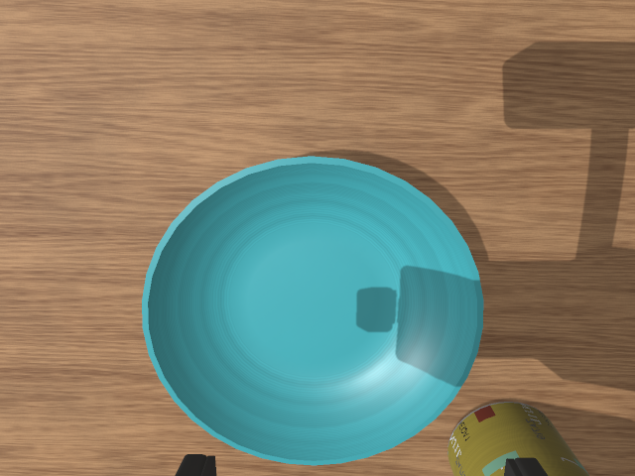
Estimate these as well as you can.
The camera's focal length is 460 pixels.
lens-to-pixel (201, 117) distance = 22.7 cm
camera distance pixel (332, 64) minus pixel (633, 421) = -6.0 cm
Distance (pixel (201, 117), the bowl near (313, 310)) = 11.7 cm
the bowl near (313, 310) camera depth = 25.3 cm
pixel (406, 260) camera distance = 24.0 cm
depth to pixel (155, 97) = 22.4 cm
